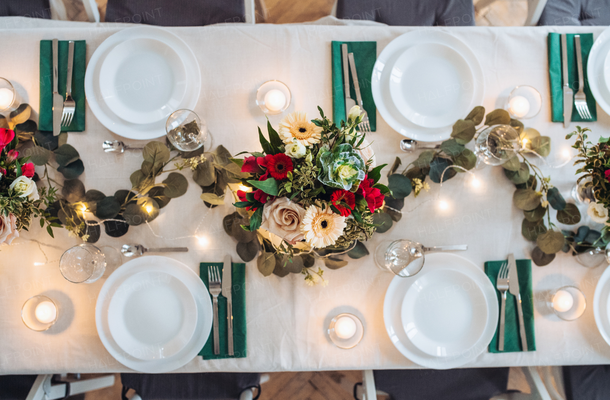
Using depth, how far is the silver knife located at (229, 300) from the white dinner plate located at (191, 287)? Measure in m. roughly 0.092 meters
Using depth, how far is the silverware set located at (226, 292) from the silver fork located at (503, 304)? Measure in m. roughly 0.663 meters
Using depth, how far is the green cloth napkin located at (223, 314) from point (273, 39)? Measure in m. roughly 0.680 meters
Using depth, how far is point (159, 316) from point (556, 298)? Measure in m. roughly 0.932 meters
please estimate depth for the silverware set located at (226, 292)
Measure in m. roughly 0.997 meters
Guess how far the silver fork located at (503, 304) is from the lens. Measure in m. roughly 1.013 meters
